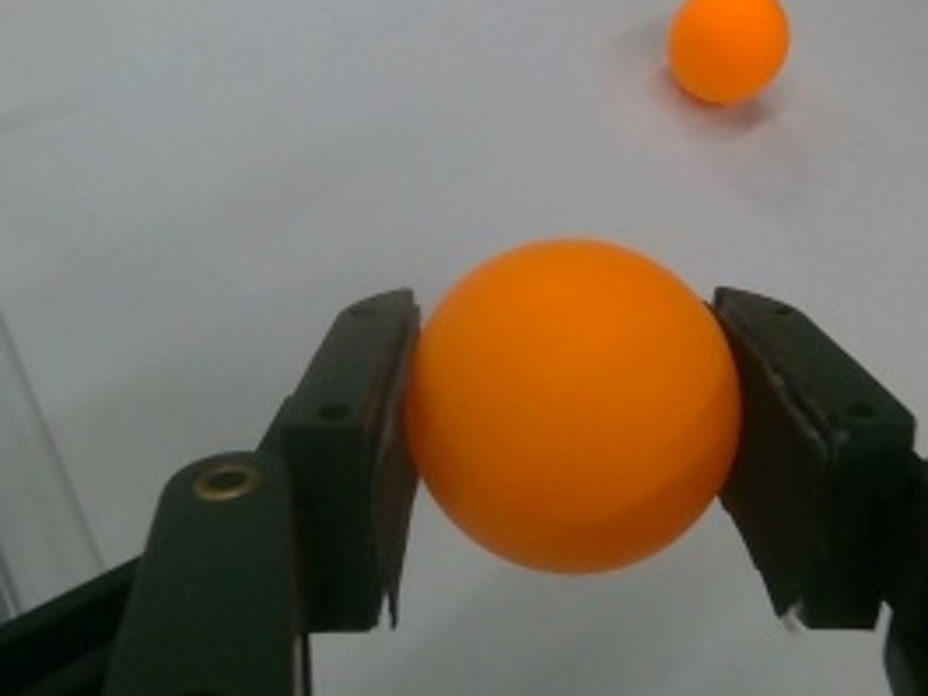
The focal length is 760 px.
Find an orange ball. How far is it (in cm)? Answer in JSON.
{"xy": [730, 29], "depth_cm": 24.3}
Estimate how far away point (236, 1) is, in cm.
26.9
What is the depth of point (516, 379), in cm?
7.0
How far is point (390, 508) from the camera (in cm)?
8.2
